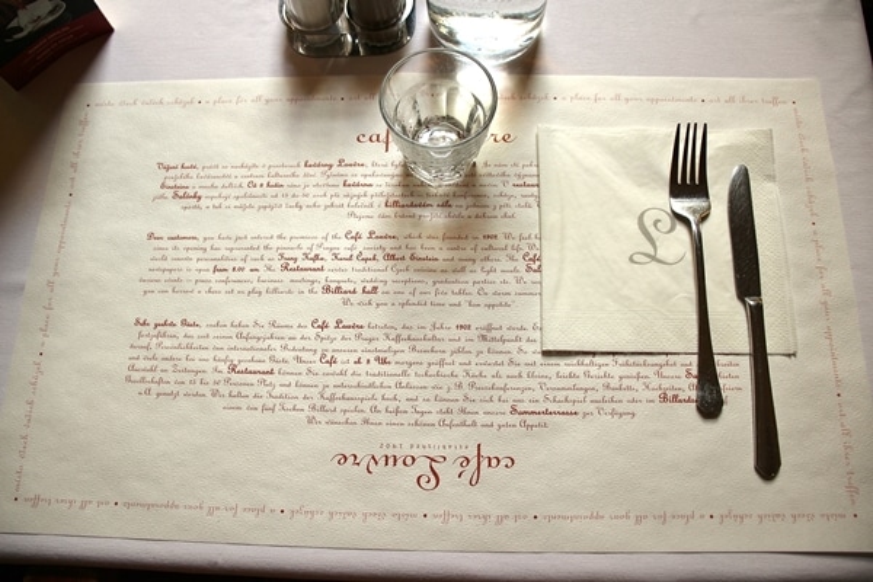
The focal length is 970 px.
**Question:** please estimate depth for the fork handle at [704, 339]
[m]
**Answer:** 0.500 m

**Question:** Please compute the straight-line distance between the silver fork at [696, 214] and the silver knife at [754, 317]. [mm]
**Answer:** 63 mm

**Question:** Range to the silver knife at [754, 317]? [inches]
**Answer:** 19.7 in

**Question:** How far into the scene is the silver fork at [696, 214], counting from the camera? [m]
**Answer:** 0.518 m

